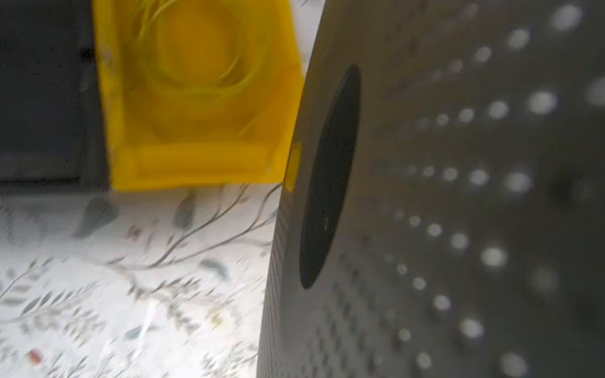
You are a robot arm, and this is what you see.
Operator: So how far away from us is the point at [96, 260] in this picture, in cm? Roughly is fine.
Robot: about 26 cm
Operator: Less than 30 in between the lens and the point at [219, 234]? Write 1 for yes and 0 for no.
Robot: 1
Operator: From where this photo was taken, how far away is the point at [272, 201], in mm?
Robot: about 321 mm
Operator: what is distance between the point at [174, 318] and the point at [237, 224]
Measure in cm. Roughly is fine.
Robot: about 8 cm
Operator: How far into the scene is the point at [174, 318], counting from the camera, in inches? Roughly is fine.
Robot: about 11 in
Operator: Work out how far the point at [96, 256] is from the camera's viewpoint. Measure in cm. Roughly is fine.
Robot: about 26 cm
